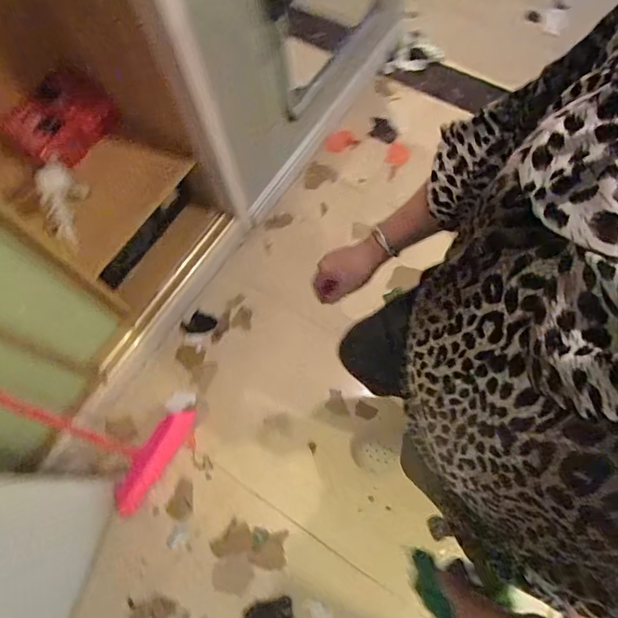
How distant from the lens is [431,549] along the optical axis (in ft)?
3.938

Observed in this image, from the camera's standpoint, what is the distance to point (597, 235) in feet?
0.652

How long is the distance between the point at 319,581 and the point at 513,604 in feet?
2.685

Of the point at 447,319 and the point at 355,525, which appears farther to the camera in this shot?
the point at 355,525

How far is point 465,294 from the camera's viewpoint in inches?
12.19

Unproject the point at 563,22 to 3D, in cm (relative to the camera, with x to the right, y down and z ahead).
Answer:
(107.7, -121.1, 188.3)

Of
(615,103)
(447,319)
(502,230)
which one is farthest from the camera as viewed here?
(447,319)

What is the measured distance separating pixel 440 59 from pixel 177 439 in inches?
70.28

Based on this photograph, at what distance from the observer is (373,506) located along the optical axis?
50.11 inches

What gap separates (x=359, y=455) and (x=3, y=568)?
0.993 meters

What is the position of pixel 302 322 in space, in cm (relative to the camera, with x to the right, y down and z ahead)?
(-2.2, 4.5, 154.2)

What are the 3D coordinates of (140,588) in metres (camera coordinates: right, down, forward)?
(-0.469, 0.780, 1.242)

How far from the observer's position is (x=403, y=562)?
1.191 meters

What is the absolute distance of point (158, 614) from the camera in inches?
48.10

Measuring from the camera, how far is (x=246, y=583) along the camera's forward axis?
1.234 m

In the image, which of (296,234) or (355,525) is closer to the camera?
(355,525)

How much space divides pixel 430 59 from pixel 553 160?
1914 mm

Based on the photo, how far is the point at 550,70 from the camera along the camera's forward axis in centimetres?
38.4

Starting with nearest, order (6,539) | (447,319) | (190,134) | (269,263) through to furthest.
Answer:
(447,319) → (6,539) → (190,134) → (269,263)

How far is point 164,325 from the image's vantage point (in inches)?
57.03

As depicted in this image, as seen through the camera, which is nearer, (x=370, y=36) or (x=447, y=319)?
(x=447, y=319)

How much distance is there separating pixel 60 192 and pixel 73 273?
0.242m

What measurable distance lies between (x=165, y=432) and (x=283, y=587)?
1.832 feet
